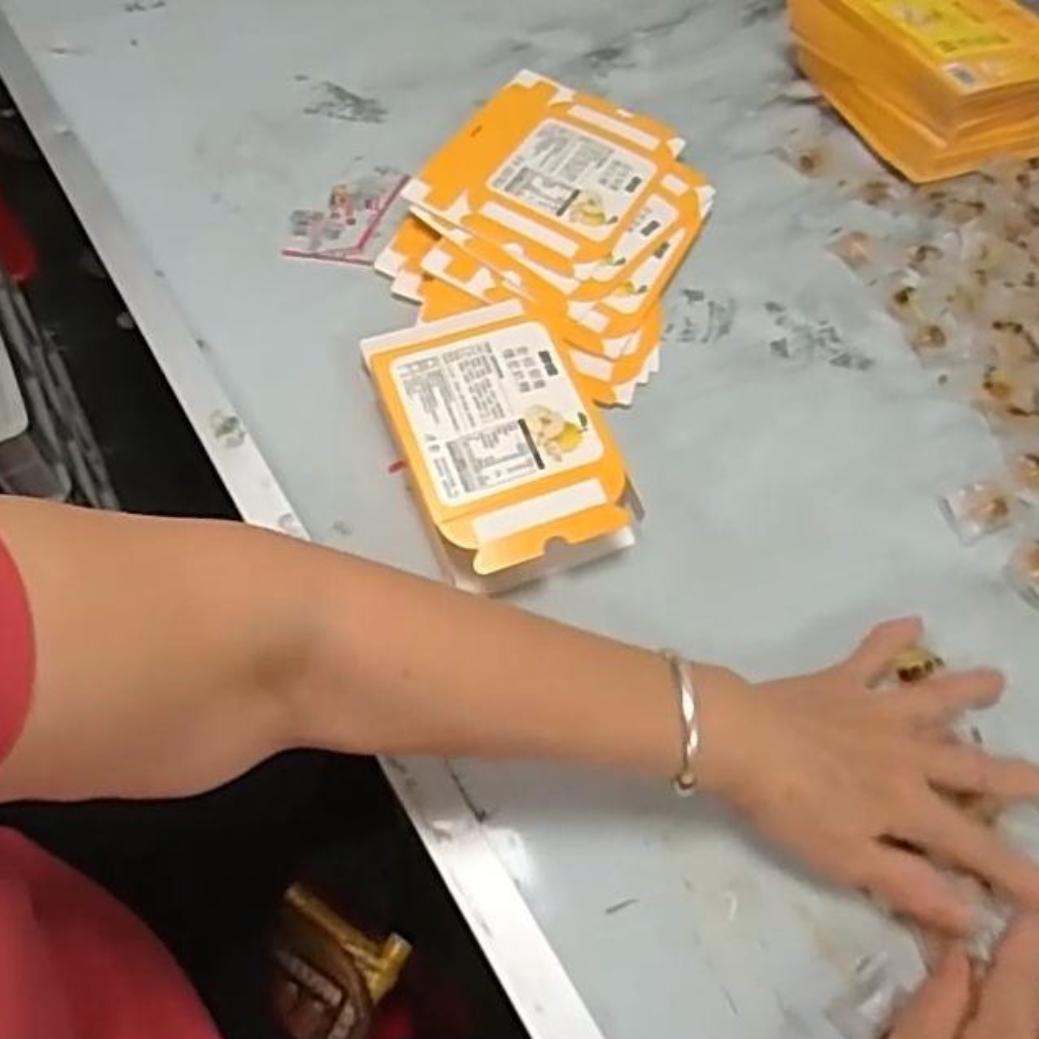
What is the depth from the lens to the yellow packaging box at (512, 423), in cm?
50.3
